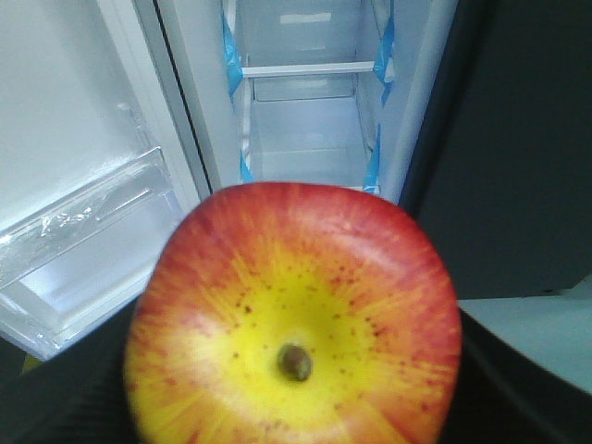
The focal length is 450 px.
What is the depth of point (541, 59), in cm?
57.5
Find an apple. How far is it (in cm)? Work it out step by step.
Position in the image: (294, 306)
Opposite edges: (135, 313), (458, 313)
Apparent span = 458 − 135 = 323 px
True span ≈ 6.2 cm
Depth = focal length × true span ÷ apparent span = 450 × 6.2 ÷ 323 = 8.6 cm
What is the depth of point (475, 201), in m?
0.829
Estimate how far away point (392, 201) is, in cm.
95.9
